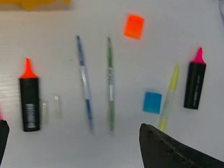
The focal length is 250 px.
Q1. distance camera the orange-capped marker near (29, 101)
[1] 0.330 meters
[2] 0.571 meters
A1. 1

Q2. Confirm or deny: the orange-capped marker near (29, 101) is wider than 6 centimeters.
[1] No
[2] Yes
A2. 1

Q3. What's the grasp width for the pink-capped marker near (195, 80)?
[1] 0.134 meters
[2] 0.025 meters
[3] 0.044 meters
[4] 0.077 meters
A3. 2

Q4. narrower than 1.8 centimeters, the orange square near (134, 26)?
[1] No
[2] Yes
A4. 1

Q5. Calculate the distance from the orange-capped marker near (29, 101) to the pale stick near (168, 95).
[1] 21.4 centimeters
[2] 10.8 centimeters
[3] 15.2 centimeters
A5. 1

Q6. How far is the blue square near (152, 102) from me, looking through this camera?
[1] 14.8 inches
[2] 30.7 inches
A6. 1

